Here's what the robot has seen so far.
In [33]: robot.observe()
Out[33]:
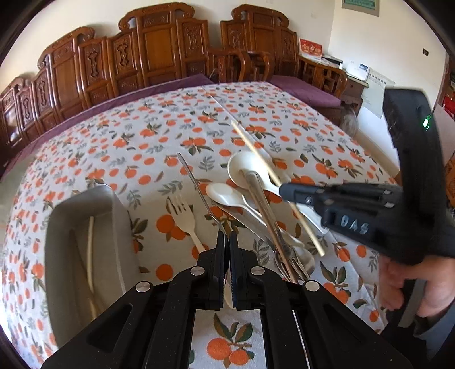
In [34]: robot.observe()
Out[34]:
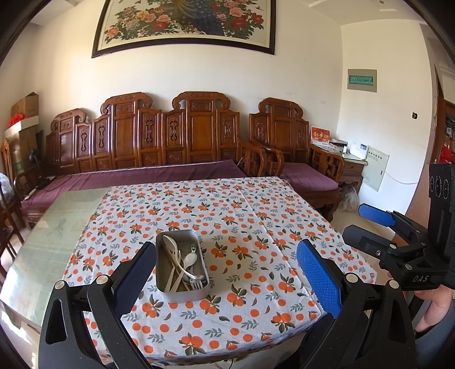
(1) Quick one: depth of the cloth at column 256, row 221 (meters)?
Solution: 0.652 meters
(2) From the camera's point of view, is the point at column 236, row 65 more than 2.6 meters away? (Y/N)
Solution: N
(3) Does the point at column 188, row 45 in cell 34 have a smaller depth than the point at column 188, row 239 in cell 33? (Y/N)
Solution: N
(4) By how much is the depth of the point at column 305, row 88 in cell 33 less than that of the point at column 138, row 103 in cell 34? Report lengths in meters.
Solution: 0.327 meters
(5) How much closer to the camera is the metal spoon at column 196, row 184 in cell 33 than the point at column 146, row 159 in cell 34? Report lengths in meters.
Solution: 1.167 meters
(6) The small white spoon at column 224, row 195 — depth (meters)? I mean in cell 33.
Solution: 0.226 meters
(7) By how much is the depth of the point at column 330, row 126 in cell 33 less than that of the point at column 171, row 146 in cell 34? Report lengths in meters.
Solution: 1.038 meters
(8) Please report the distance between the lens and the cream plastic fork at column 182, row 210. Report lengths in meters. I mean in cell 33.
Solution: 0.228 meters
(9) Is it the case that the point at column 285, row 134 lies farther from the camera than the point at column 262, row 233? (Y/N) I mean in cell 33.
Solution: Y
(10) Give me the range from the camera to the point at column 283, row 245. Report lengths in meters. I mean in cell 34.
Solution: 0.542 meters
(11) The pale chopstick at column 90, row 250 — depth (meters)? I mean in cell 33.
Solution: 0.174 meters
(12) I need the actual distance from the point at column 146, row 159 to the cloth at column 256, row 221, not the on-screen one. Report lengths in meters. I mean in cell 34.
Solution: 1.205 meters
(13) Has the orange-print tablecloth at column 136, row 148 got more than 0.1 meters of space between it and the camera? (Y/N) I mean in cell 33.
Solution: Y
